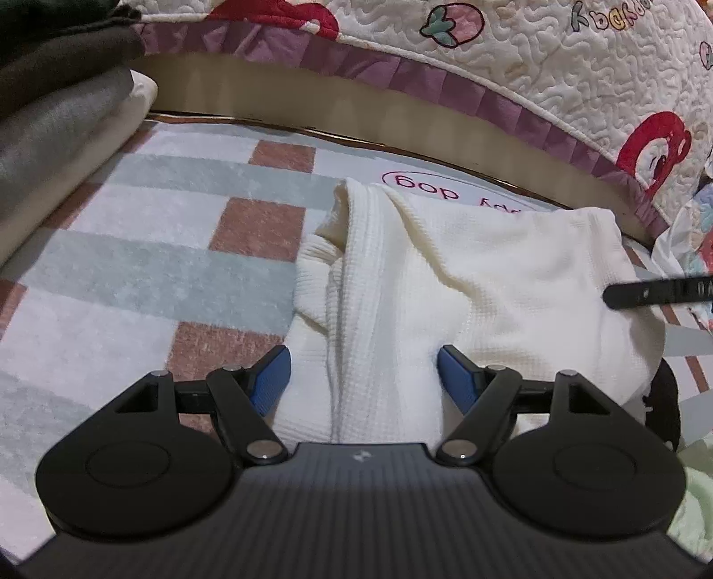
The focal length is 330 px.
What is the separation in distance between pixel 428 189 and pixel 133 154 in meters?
0.34

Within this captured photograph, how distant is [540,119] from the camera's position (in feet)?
1.26

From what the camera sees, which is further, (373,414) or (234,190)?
(234,190)

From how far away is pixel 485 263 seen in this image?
196 millimetres

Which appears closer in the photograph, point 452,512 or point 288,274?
point 452,512

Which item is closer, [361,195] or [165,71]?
[361,195]

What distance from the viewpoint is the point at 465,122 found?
1.339 ft

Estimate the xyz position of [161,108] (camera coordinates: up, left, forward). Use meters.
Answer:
(0.241, 0.284, 0.370)

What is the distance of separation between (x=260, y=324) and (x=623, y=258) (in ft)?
0.91

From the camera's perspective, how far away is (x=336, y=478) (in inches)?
2.07

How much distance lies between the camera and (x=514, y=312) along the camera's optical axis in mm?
176

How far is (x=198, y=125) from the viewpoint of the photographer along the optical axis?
35.9 centimetres

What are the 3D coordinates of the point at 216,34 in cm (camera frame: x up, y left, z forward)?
(29.9, 17.7, 30.1)

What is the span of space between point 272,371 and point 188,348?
8.4 centimetres

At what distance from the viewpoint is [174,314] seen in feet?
0.60

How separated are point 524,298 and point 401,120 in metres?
0.32

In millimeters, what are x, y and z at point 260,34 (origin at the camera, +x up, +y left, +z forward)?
(274, 113, 290)

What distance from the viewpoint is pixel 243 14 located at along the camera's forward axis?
278 mm

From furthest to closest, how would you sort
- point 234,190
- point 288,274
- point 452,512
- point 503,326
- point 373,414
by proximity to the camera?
point 234,190 → point 288,274 → point 503,326 → point 373,414 → point 452,512

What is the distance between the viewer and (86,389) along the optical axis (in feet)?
0.42

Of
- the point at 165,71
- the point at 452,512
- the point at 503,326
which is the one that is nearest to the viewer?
the point at 452,512

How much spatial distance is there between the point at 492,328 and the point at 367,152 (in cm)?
30.7

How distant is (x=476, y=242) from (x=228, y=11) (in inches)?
15.01
